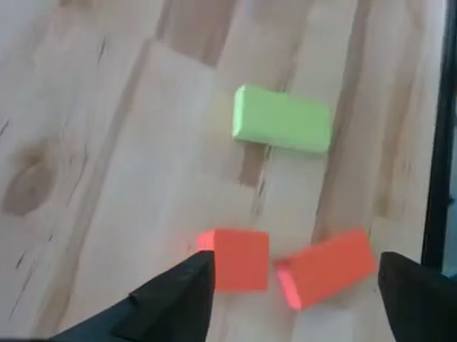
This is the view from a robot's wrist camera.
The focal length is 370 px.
**Question:** Hey, how wide's the yellow-green bar near [283, 119]? No need to be exact.
**Answer:** It's about 3 cm across.

**Question:** Give me the range from the camera to the short bar near [327, 268]. No need to be exact.
**Answer:** Estimated at 21 cm.

**Question:** real length of the yellow-green bar near [283, 119]? No need to be exact.
**Answer:** Looks like 6 cm.

**Question:** Measure the straight-line distance from the yellow-green bar near [283, 119] to the short bar near [327, 268]. No need to be exact.
**Answer:** Around 9 cm.

**Question:** Depth to the yellow-green bar near [283, 119], please. No need to be exact.
**Answer:** Estimated at 22 cm.

